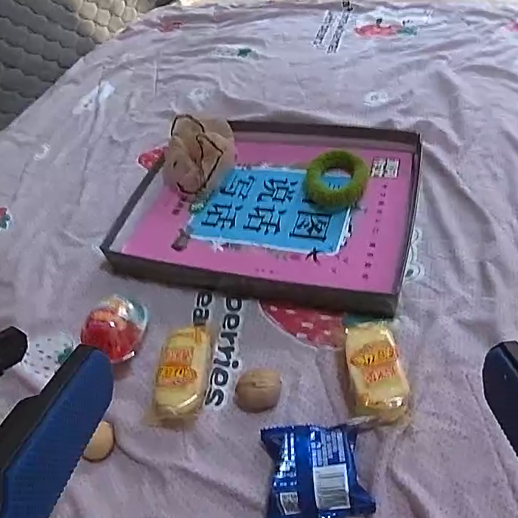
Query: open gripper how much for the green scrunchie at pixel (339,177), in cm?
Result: 6.7 centimetres
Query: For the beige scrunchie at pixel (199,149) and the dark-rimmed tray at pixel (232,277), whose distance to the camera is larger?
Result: The beige scrunchie
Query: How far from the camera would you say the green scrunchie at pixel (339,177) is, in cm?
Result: 50.6 centimetres
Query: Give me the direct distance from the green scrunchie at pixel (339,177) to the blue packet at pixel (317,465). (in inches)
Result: 12.6 inches
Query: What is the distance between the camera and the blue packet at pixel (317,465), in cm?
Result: 26.5 centimetres
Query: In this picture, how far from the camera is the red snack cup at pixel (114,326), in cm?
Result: 34.5 centimetres
